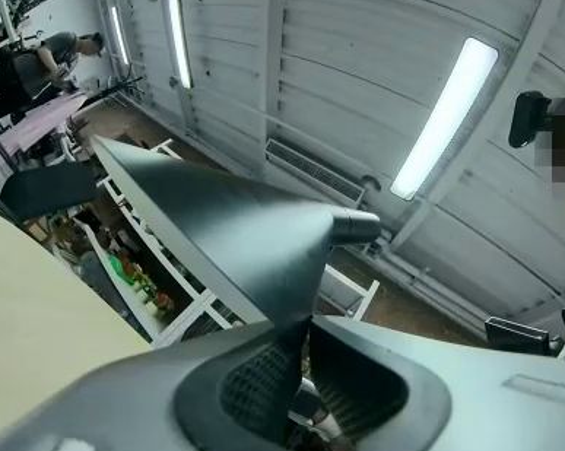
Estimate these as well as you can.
Input: I'd like to know the distance between the surface at (397, 75) and the surface at (291, 69). Answer in meters. A rough figure will do.
Output: 1.0 metres
Input: Report the point-to-point distance between the surface at (419, 101) and the surface at (186, 114). Answer in meters. A rough figure will do.
Output: 3.6 metres
Input: does the surface at (419, 101) sit closer to the lens than the surface at (161, 82) does
Write 1 for yes and 0 for no.
Output: 1
Input: depth from camera for the surface at (397, 75)
Answer in meters. A rough figure will do.
Output: 1.3 metres
Input: I'd like the distance from the camera to the surface at (238, 110). Answer in meters. A rough figure will do.
Output: 2.7 metres
Input: In this image, which is closer: the surface at (291, 69) or the surface at (186, 114)?
Output: The surface at (291, 69)
Input: Along the viewing direction, how far away is the surface at (434, 133)? Answer in meters. A rough figure will do.
Output: 1.1 metres
Input: how far the surface at (161, 82) from the surface at (434, 133)
Answer in meters. A rough figure will do.
Output: 4.7 metres
